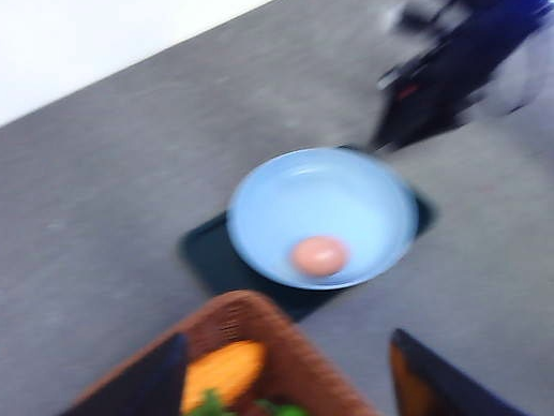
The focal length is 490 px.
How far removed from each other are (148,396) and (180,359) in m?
0.02

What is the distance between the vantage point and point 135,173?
2.170 ft

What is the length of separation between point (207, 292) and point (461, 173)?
35.5cm

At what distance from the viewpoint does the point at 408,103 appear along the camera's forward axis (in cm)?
50.1

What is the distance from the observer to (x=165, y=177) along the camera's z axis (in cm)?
65.2

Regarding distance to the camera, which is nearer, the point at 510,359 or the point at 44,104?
the point at 510,359

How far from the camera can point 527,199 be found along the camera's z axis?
0.59 m

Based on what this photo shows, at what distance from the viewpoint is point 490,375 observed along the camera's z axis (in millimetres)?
449

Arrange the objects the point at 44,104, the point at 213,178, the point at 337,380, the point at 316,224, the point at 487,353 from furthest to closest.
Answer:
the point at 44,104 > the point at 213,178 > the point at 316,224 > the point at 487,353 > the point at 337,380

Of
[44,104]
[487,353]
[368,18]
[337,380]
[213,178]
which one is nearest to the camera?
[337,380]

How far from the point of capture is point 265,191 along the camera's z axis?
60.8cm

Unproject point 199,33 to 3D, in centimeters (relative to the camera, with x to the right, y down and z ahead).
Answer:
(-13.4, -30.3, 87.1)

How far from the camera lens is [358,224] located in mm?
575

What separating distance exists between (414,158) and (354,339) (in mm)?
278

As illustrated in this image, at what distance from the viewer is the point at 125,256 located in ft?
1.88

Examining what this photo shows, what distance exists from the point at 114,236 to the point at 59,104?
0.949ft

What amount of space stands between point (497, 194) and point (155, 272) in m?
0.42

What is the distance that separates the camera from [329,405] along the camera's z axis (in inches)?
15.65

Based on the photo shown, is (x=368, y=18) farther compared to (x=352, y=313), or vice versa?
(x=368, y=18)

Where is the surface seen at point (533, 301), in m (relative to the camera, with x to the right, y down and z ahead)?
(0.267, 0.098, 0.498)

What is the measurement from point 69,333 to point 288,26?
2.055 ft

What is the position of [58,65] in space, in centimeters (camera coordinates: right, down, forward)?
(-32.2, -20.9, 74.4)

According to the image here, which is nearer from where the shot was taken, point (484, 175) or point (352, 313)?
point (352, 313)
